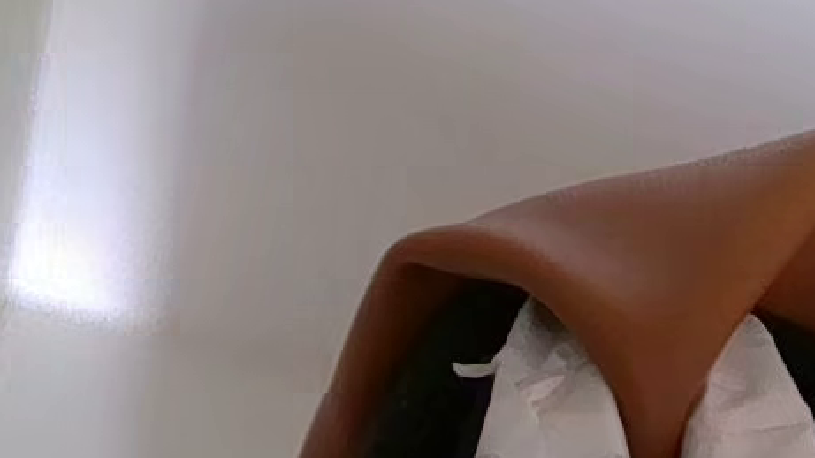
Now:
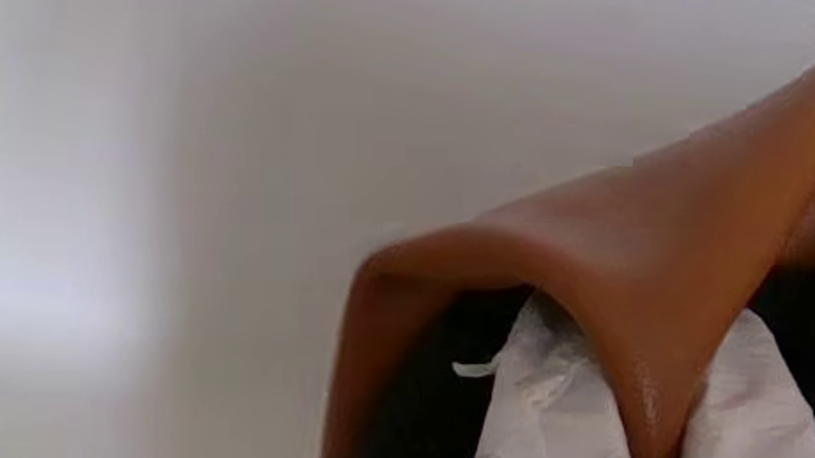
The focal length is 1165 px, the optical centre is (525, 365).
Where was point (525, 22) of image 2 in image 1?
[540, 123]
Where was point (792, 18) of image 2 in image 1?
[773, 140]
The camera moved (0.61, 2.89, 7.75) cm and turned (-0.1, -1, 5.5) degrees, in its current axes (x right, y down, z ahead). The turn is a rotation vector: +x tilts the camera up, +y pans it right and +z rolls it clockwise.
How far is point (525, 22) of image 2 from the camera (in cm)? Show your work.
Match in image 1: (540, 123)
Lens distortion: small
Without the rotation = (540, 123) rotated by (0.1, 1, -5.5) degrees = (537, 120)
Parallax in y = 120 − 22 = 98 px
Pixels from centre = 120 − 365 = -245 px
Depth = (focal length × move down − pixels from centre × move ahead) ÷ parallax = (1165 × 2.89 − (-245) × 7.75) ÷ 98 = (3366.85 − (-1898.75)) ÷ 98 = 5265.6 ÷ 98 = 53.7 cm
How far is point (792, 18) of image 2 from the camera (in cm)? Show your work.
Match in image 1: (773, 140)
Lens distortion: small
Without the rotation = (773, 140) rotated by (0.1, 1, -5.5) degrees = (771, 113)
Parallax in y = 113 − 18 = 95 px
Pixels from centre = 113 − 365 = -252 px
Depth = (focal length × move down − pixels from centre × move ahead) ÷ parallax = (1165 × 2.89 − (-252) × 7.75) ÷ 95 = (3366.85 − (-1953)) ÷ 95 = 5319.85 ÷ 95 = 56.0 cm
